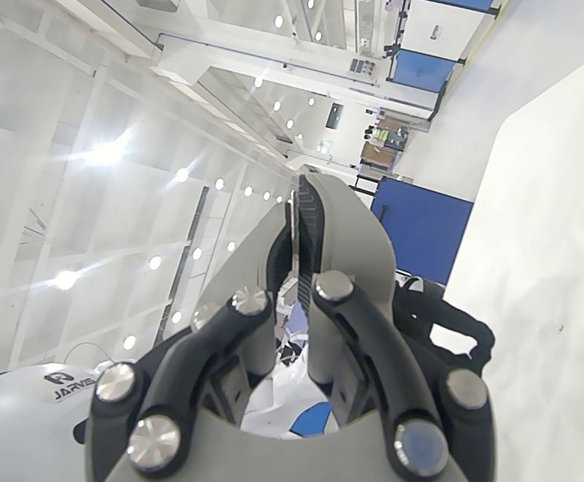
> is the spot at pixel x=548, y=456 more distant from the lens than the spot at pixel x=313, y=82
No.
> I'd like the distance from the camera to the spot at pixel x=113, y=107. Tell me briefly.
Its depth is about 3.30 metres.
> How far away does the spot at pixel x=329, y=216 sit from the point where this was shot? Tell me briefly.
Somewhere near 0.11 metres.
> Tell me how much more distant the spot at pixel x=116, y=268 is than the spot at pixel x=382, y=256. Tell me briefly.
That's about 4.09 metres.
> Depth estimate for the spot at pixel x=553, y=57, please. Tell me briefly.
Somewhere near 2.03 metres.
